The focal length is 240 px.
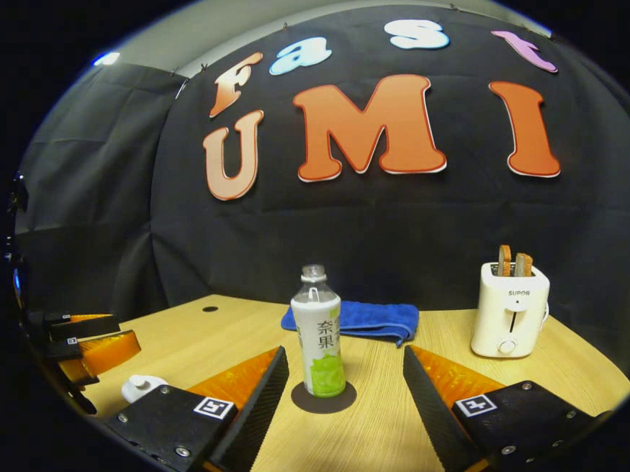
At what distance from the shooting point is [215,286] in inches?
29.64

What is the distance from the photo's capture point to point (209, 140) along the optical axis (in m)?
0.68

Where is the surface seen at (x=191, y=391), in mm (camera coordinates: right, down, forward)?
(-63, 81, 74)

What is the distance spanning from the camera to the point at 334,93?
0.48 m

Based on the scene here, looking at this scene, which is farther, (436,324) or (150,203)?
(150,203)

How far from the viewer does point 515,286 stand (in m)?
0.22

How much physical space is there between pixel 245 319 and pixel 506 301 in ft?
1.82

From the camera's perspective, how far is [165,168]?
31.40 inches

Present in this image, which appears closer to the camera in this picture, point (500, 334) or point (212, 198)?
point (500, 334)

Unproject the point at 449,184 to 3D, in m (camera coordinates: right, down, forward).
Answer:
(0.269, -0.124, 0.403)

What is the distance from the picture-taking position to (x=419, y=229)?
1.480 ft

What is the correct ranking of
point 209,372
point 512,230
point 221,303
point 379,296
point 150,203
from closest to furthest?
point 209,372, point 512,230, point 379,296, point 221,303, point 150,203

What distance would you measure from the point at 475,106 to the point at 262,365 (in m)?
0.60

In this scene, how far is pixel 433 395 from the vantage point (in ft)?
0.23

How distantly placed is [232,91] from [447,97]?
0.69m

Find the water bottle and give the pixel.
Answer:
(317, 331)

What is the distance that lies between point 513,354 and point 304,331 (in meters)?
0.33

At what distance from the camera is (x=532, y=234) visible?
32.8cm
